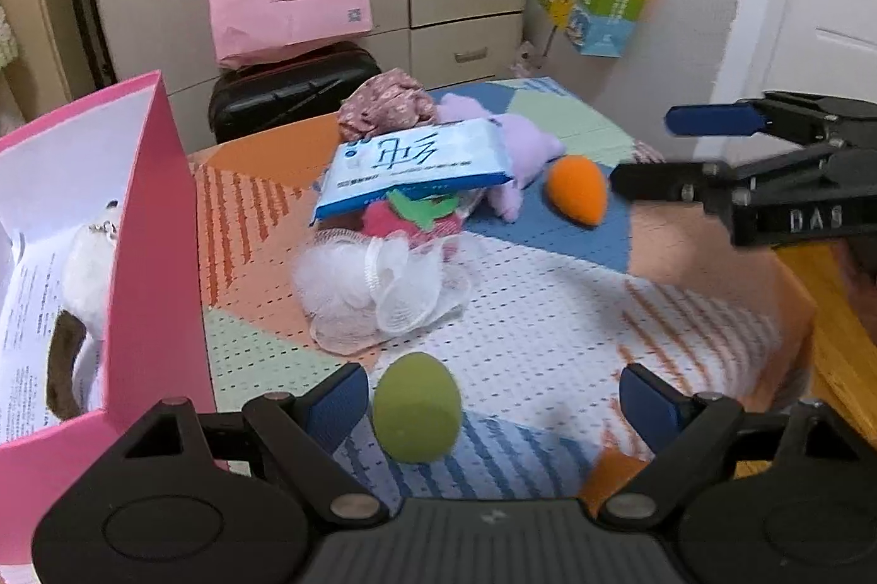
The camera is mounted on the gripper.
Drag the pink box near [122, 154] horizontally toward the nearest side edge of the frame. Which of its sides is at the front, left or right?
left
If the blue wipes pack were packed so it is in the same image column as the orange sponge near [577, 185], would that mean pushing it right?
yes
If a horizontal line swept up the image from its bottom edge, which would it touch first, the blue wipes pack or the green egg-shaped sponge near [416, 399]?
the green egg-shaped sponge
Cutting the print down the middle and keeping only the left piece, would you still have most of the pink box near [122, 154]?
yes
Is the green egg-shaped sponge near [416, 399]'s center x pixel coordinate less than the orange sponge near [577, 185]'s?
yes
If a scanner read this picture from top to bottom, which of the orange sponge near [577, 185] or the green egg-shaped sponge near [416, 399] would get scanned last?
the green egg-shaped sponge
